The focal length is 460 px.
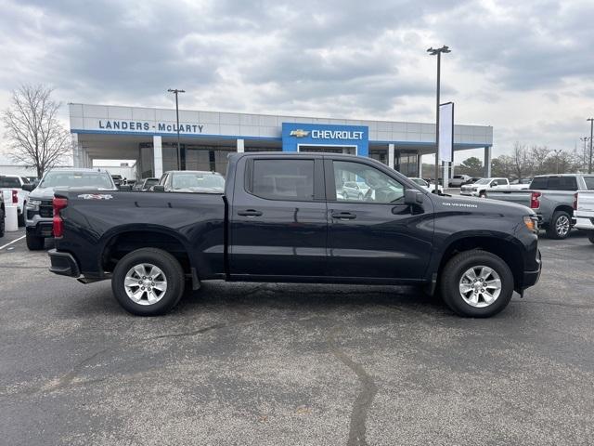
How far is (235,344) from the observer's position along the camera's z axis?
4496mm

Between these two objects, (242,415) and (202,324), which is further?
(202,324)

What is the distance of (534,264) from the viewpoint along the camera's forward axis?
5.29 metres

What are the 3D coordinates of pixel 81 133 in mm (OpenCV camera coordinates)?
(-17578, -7296, 37344)

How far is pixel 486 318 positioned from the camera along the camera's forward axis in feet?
17.4

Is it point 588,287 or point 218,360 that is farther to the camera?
point 588,287

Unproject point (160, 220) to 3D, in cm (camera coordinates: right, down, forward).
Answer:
(-155, -3, 521)

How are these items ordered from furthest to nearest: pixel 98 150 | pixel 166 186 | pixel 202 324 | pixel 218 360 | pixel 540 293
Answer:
pixel 98 150
pixel 166 186
pixel 540 293
pixel 202 324
pixel 218 360

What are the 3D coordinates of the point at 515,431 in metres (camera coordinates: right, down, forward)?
(1.42, 1.35, 2.98)

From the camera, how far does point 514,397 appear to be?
3438mm

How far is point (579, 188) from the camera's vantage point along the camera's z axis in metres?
12.8

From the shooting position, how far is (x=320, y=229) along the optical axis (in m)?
5.15

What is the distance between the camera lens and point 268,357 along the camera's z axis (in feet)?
13.7

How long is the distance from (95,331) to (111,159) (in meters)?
74.7

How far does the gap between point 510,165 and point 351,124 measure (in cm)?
3146

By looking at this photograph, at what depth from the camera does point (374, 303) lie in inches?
234

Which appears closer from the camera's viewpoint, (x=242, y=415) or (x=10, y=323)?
(x=242, y=415)

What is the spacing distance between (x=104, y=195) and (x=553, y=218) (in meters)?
11.8

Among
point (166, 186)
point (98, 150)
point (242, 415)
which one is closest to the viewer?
point (242, 415)

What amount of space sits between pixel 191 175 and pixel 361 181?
757 cm

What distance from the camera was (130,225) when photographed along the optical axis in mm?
5211

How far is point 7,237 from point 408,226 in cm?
1198

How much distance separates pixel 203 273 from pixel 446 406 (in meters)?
3.04
